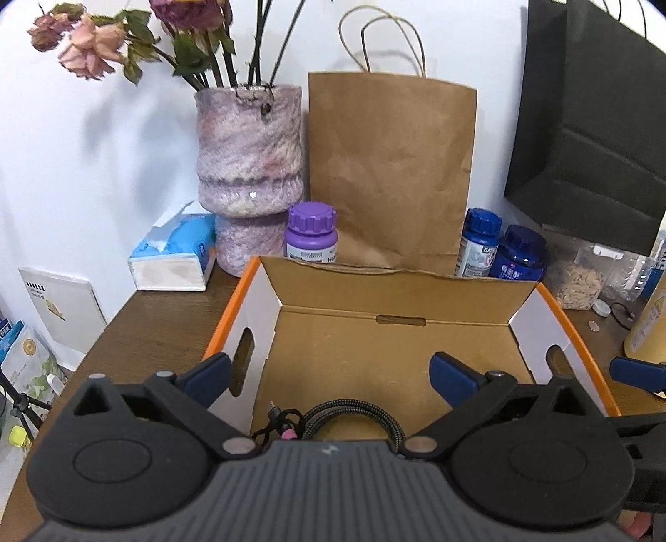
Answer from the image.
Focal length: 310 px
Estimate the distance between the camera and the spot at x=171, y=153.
42.4 centimetres
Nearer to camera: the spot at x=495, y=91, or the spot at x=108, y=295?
the spot at x=495, y=91
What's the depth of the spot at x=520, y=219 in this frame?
42.2 centimetres
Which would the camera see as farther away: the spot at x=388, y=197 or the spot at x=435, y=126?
the spot at x=388, y=197
